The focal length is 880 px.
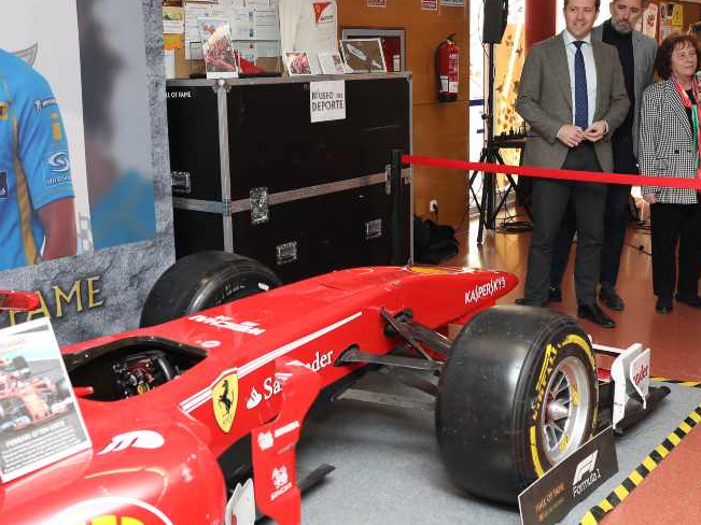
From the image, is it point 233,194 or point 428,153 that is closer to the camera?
point 233,194

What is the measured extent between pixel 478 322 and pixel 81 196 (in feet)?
7.46

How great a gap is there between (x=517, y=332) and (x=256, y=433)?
0.92 m

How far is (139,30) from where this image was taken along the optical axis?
432cm

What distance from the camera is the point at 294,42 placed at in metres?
6.04

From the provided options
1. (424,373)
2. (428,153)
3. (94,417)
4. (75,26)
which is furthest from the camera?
(428,153)

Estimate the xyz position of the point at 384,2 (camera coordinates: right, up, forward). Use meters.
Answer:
(0.28, 2.13, 7.17)

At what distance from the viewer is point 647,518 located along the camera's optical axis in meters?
2.73

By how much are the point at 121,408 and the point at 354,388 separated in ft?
4.27

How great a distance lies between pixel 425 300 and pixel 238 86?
5.70 ft

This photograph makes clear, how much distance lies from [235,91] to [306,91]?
0.52 meters

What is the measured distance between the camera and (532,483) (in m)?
2.56

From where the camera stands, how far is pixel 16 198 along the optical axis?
392 centimetres

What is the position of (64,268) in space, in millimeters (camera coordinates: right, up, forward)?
(-1336, -26, 4157)

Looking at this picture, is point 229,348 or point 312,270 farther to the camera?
point 312,270

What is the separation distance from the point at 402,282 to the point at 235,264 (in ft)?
2.12

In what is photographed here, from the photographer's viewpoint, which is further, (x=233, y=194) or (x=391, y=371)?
(x=233, y=194)

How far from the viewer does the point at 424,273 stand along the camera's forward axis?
347 cm

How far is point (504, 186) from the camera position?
9.28m

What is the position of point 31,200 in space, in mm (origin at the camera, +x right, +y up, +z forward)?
(-1427, 279, 3986)

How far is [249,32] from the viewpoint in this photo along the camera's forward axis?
5.90 meters

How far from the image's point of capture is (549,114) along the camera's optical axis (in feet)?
15.3

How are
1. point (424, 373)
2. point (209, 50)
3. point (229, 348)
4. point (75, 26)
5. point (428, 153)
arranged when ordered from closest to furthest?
point (229, 348)
point (424, 373)
point (75, 26)
point (209, 50)
point (428, 153)
